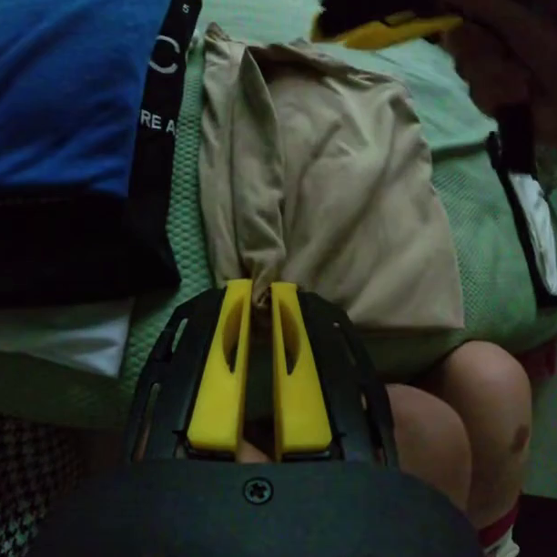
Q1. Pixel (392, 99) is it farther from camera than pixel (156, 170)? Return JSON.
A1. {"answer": true}

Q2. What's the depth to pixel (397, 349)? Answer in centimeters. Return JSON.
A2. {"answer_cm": 30.9}

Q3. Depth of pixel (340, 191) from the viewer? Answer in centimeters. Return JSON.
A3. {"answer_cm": 28.8}

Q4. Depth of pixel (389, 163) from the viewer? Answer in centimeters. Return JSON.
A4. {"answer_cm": 34.0}

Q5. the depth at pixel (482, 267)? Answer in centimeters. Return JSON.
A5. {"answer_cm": 38.3}

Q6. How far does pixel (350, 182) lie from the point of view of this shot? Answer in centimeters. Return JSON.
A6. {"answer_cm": 29.6}

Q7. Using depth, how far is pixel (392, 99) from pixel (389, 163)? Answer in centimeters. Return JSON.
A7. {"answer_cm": 13.5}

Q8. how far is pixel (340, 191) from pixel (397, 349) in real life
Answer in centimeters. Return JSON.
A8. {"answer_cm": 21.2}

